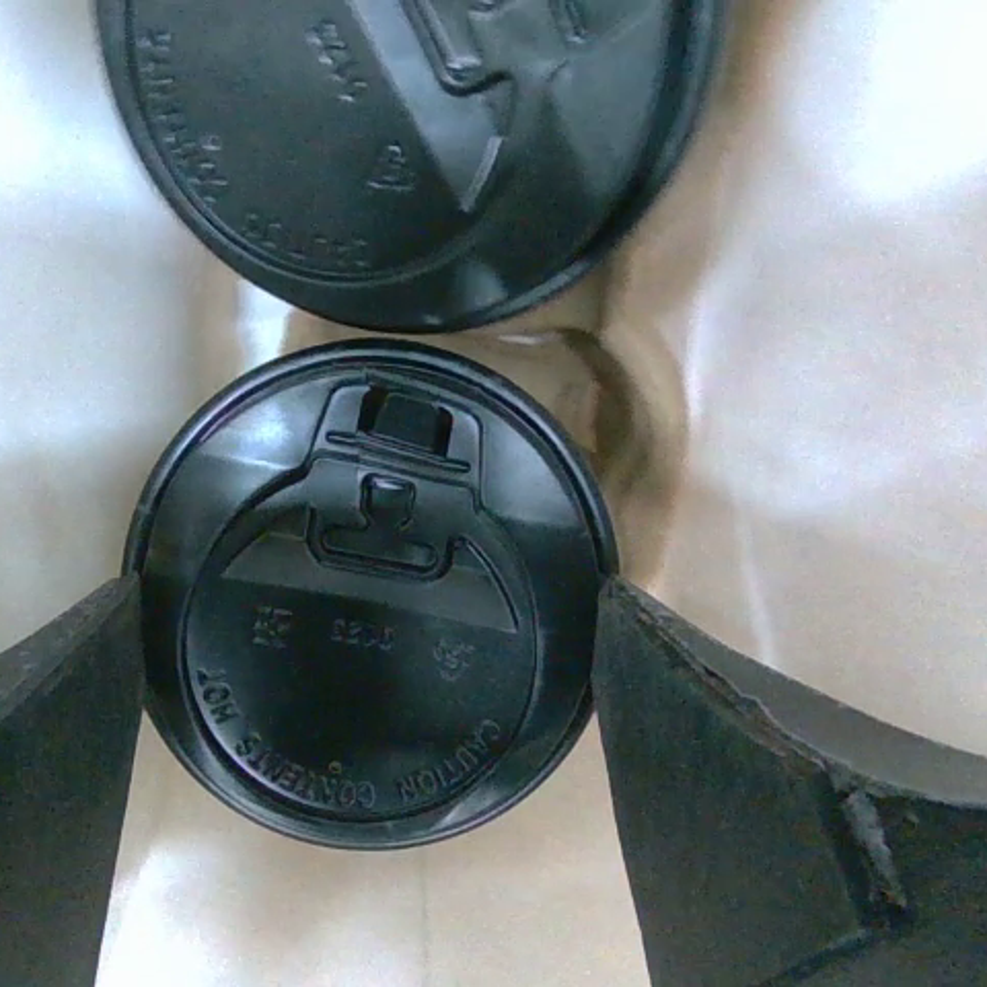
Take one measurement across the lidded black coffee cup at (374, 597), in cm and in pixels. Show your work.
Real size ~ 8.3 cm
Endpoints: (337, 343), (412, 846)
Size in the image = sqrt((412 - 337)**2 + (846 - 343)**2) = 509 px
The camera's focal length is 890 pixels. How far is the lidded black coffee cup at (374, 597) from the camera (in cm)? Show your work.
Distance = focal length * real size / size in the image = 890 * 8.3 / 509 = 14.5 cm
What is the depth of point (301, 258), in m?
0.130
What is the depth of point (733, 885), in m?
0.089
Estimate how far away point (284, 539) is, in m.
0.138
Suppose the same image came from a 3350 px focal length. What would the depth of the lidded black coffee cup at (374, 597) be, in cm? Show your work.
Distance = focal length * real size / size in the image = 3350 * 8.3 / 509 = 54.6 cm
